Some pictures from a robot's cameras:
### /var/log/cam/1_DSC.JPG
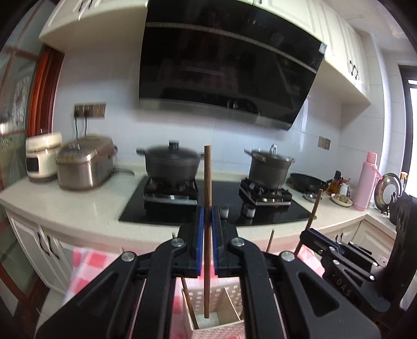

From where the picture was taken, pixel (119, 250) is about 15.7 inches away.
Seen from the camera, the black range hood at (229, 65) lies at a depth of 24.6 inches.
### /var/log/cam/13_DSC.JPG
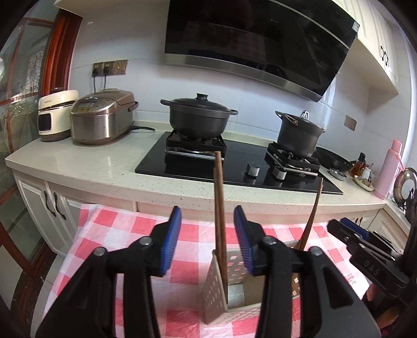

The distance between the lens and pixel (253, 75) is 27.2 inches.
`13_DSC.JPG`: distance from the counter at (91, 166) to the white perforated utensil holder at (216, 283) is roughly 17.9 inches
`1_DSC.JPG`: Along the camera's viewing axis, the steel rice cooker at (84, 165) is 20.1 inches out.
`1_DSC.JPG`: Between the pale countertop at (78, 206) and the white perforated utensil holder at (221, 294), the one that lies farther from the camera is the pale countertop.
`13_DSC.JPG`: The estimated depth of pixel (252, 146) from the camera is 32.2 inches.
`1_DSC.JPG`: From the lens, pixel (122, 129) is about 32.9 inches away.
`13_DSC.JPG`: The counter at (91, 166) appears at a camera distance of 15.5 inches.
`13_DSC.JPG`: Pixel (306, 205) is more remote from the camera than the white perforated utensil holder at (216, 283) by 10.0 inches.
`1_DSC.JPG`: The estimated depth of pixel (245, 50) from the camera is 22.4 inches.
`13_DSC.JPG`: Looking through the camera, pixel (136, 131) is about 29.9 inches away.
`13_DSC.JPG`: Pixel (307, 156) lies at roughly 24.1 inches from the camera.
